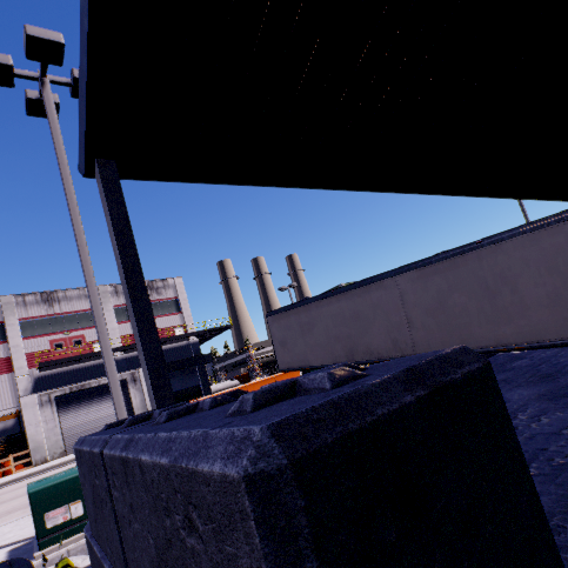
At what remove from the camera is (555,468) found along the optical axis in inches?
212

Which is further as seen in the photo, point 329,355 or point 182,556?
point 329,355

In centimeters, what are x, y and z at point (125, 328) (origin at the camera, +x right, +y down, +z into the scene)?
(-1647, 483, 3951)

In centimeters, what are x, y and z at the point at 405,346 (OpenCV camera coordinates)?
(376, 196, 1139)

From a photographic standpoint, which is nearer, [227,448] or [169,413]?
[227,448]

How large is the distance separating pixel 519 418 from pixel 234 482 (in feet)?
30.1

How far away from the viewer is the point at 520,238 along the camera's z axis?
8.55 m

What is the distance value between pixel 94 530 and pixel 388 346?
394 inches

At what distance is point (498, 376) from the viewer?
1202cm

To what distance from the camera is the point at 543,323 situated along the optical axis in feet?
27.2

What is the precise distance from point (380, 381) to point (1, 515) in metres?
16.6

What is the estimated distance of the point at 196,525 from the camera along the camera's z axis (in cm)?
100

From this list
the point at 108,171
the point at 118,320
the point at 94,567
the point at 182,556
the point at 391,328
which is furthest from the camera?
the point at 118,320

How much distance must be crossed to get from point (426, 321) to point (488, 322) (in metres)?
1.77

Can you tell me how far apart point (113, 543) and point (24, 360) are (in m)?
38.7

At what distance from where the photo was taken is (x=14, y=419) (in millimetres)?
32178

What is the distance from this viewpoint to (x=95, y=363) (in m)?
36.9

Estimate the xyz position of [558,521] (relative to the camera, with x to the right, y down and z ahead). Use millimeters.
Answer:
(3275, 2843, 4192)

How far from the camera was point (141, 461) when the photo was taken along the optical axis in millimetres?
1431

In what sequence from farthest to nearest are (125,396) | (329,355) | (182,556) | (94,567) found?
(125,396) → (329,355) → (94,567) → (182,556)

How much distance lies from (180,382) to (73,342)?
11.1 metres

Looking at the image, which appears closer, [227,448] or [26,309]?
[227,448]

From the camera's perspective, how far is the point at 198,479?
95cm
